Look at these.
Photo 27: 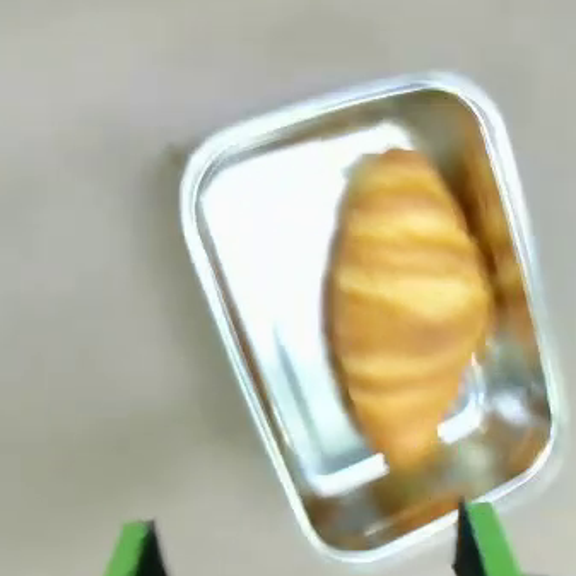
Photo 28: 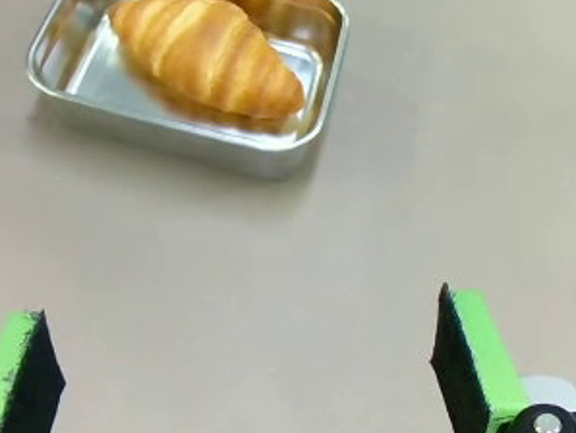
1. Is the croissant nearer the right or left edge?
left
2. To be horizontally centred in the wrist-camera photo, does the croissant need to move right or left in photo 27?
left
